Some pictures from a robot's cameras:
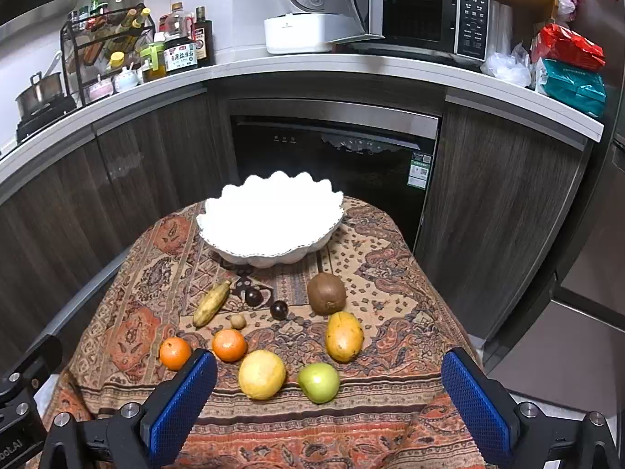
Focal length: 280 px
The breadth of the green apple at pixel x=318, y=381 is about 47 mm.
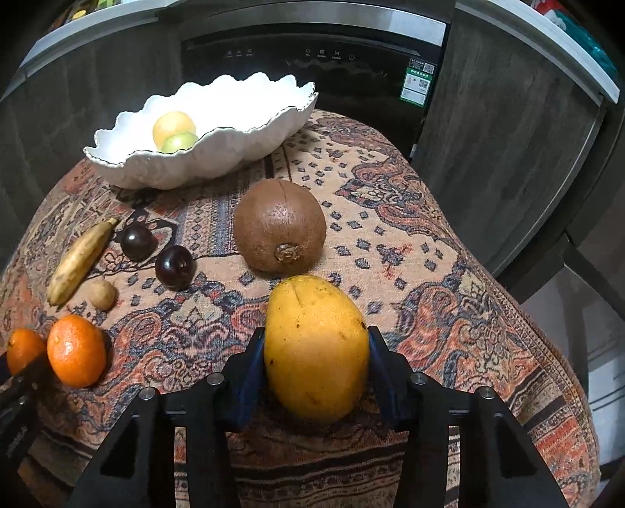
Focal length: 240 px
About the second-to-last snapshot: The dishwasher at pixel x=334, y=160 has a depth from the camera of 681 mm.
